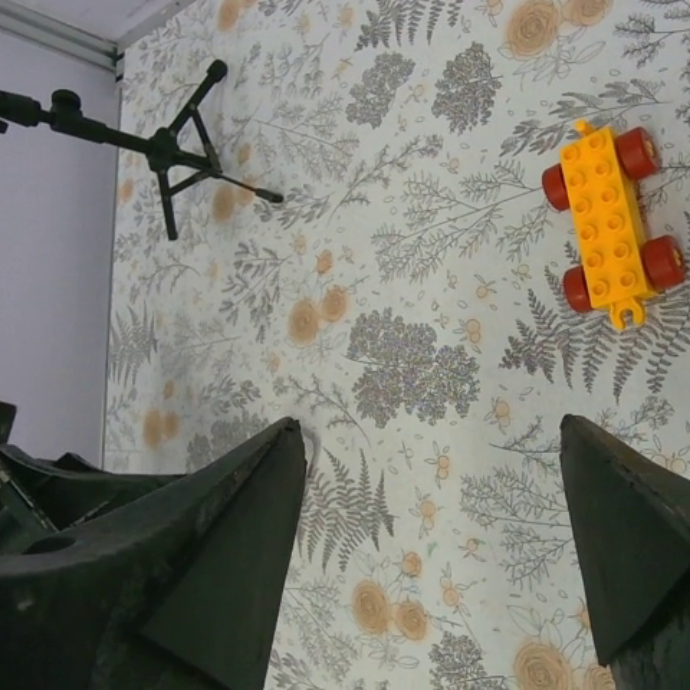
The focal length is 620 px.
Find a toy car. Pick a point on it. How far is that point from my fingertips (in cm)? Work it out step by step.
Where the fingertips would meet: at (432, 428), depth ≈ 14.9 cm
Toy car: at (630, 269), depth ≈ 32.7 cm
Ahead = object depth − fingertip depth = 32.7 − 14.9 = 17.8 cm
Right of the fingertips ≈ 10.3 cm
Down from the fingertips ≈ -6.2 cm
Total distance = √(ahead² + right² + down²) = √(17.8² + 10.3² + (-6.2)²) = 21.5 cm
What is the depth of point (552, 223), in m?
0.389
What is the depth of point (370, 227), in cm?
49.0
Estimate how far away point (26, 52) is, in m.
0.786
